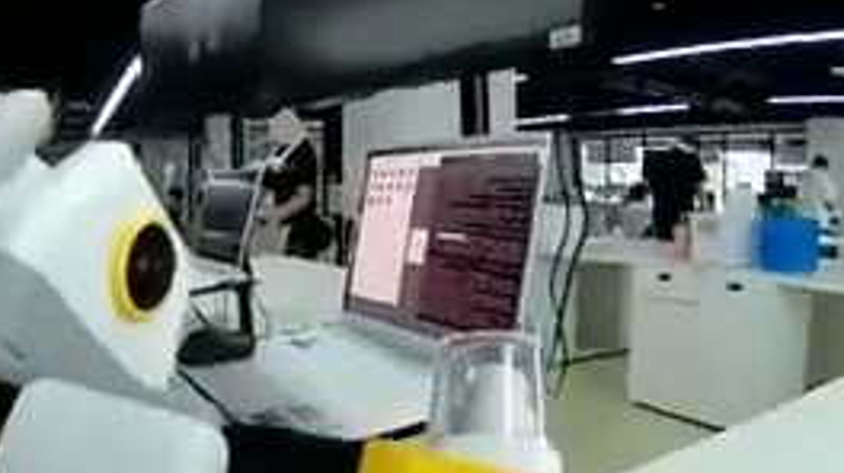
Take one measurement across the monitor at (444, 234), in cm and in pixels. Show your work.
Physical size ≈ 21.2 cm
Edge pixels: (429, 334), (458, 145)
Apparent size = √((458 - 429)² + (334 - 145)²) = 191 px
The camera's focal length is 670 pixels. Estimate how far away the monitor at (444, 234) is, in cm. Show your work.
Depth = focal length · physical size / apparent size = 670 · 21.2 / 191 = 74.4 cm
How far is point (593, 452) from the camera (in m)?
2.707
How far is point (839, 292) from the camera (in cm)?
238.6
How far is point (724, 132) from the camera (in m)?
5.034
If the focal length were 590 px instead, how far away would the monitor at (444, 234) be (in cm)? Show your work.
Depth = focal length · physical size / apparent size = 590 · 21.2 / 191 = 65.5 cm
